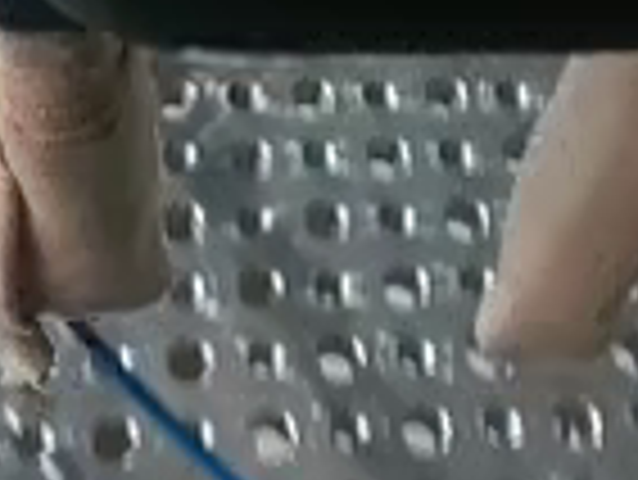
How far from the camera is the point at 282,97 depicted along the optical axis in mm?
281

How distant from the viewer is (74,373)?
24.8cm

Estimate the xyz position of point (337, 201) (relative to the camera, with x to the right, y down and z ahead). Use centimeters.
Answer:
(0.4, -0.8, 27.1)

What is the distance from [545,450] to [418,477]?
24 mm

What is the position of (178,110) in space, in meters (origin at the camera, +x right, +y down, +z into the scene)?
(-0.028, -0.026, 0.276)

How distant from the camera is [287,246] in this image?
0.27m

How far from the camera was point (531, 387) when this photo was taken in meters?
0.26

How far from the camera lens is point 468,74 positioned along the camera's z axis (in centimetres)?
29.0

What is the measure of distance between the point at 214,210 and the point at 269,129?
2.2 cm

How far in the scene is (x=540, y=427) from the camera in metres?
0.26

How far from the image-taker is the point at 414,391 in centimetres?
25.5

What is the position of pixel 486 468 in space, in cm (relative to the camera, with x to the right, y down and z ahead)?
(3.0, 4.1, 25.0)

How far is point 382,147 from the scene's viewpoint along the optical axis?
27.9cm

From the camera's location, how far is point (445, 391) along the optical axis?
256mm
